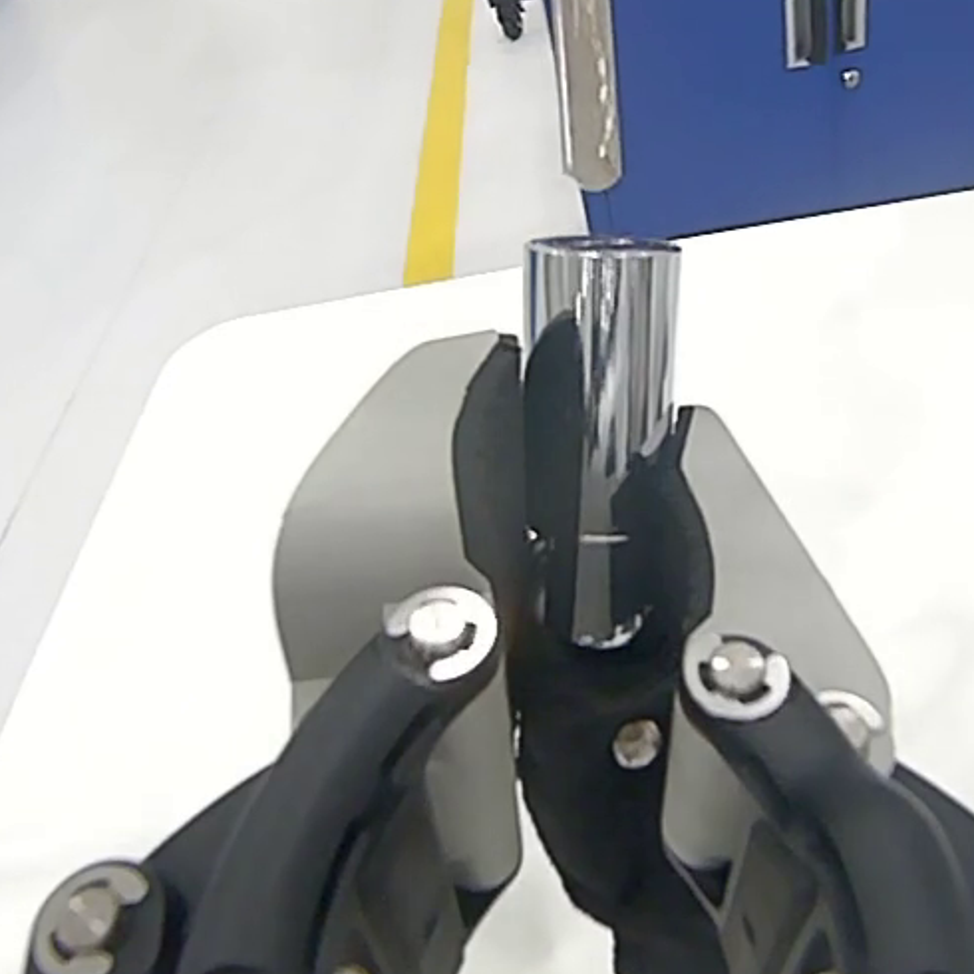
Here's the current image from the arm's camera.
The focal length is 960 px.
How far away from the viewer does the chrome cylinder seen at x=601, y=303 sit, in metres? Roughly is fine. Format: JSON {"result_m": 0.12}
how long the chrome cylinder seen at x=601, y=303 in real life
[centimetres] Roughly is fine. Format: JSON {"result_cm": 5}
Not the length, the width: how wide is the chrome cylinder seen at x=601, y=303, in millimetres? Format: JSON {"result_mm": 18}
